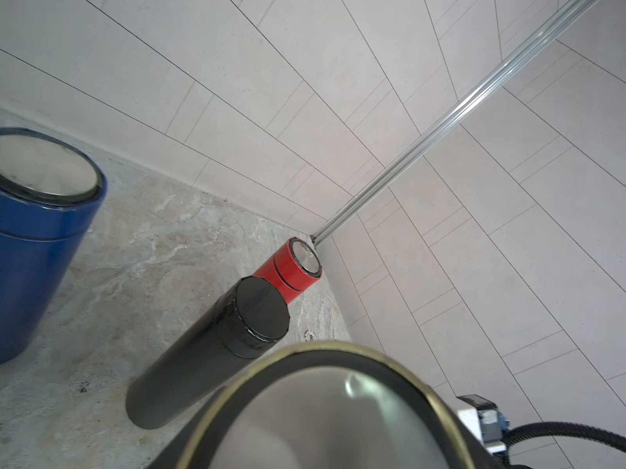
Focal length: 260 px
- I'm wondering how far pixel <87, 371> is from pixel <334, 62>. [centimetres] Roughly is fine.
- 60 cm.
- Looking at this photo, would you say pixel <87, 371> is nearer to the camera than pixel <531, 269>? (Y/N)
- Y.
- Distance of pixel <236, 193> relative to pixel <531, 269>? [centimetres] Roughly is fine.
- 72 cm.
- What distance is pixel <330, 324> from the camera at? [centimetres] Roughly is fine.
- 69 cm.
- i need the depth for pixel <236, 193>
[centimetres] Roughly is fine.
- 70 cm.
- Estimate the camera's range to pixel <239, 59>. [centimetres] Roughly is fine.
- 49 cm.
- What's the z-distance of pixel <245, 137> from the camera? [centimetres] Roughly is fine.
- 60 cm.
